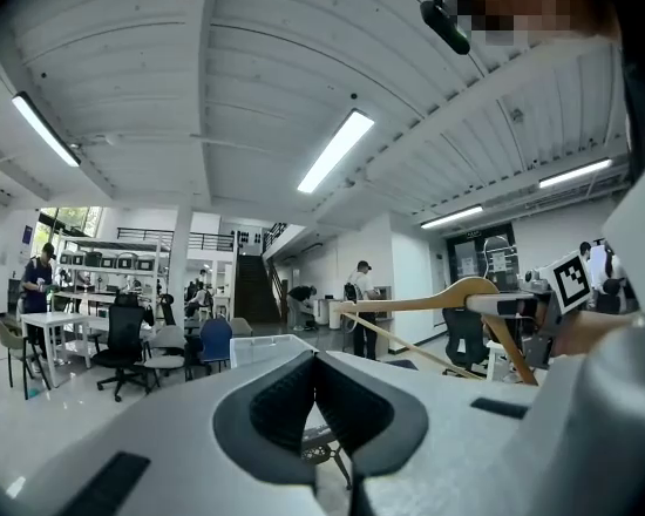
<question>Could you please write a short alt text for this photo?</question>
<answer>A wide-angle view past a dark gripper shows a wooden hanger and a bright workspace with people, chairs and tables.</answer>
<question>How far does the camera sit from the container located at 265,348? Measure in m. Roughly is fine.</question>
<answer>Approx. 1.0 metres.</answer>
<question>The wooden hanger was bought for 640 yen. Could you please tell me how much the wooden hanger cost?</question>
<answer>The wooden hanger cost 640 yen.</answer>
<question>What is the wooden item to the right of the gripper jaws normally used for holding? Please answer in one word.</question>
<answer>Clothes</answer>
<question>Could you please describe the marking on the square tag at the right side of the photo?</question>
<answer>It has a blocky black and white pattern, like a fiducial marker.</answer>
